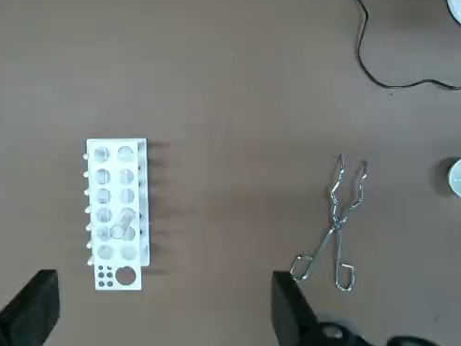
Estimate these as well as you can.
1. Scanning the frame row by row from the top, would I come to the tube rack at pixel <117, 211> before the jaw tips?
Yes.
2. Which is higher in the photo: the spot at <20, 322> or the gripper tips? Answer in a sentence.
In the photo, the gripper tips appear higher than the spot at <20, 322>.
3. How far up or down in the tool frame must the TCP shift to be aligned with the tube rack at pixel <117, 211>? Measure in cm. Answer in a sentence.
The up/down offset of the tube rack at pixel <117, 211> from the tool axis, in the gripper's own frame, is 7.3 cm down.
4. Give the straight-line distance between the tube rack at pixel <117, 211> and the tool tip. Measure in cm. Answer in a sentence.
The fingertips are 38.3 cm from the tube rack at pixel <117, 211>.
